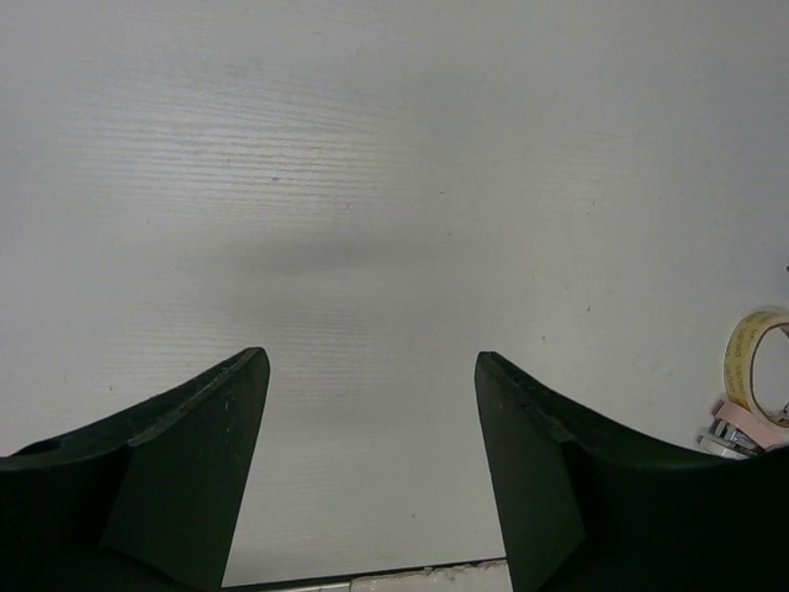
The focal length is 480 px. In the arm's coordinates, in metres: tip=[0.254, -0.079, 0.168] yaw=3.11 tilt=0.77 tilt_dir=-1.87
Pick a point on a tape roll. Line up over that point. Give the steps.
Tape roll: at (752, 329)
Where the gripper would land: (318, 295)
Gap right in the image ~ 0.326 m
Gap up in the image ~ -0.033 m
Image right, in the arm's axes = (cos(yaw), sin(yaw)) = (cos(3.11), sin(3.11)) = (-1.000, 0.032)
Image up, in the arm's axes = (-sin(yaw), cos(yaw)) = (-0.032, -1.000)
Move = gap right * image right + gap up * image up = 0.326 * (-1.000, 0.032) + (-0.033) * (-0.032, -1.000) = (-0.325, 0.043) m
Target = tip + move = (0.254, -0.079) + (-0.325, 0.043) = (-0.071, -0.036) m
Distance to move = sqrt((-0.325)**2 + 0.043**2) = 0.328 m
Lined up to begin with (within 0.02 m)? 0.328 >= 0.02, so no
